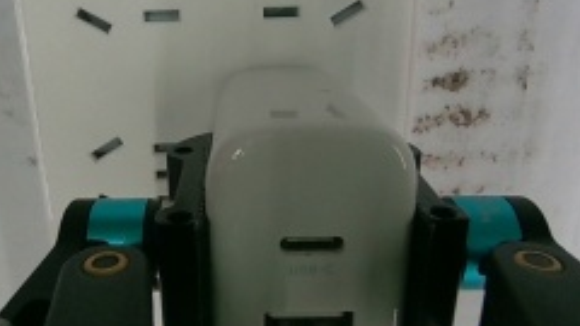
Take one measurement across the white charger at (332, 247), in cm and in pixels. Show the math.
Real span ~ 2.9 cm
Opposite edges: (213, 247), (407, 247)
Apparent span = 407 - 213 = 194 px
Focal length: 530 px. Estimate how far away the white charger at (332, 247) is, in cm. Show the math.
Depth = focal length * real span / apparent span = 530 * 2.9 / 194 = 7.9 cm
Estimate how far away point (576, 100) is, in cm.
15.1
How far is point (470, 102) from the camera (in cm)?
14.9
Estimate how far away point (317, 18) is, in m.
0.11
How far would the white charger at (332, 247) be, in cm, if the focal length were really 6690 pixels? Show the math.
Depth = focal length * real span / apparent span = 6690 * 2.9 / 194 = 100.0 cm
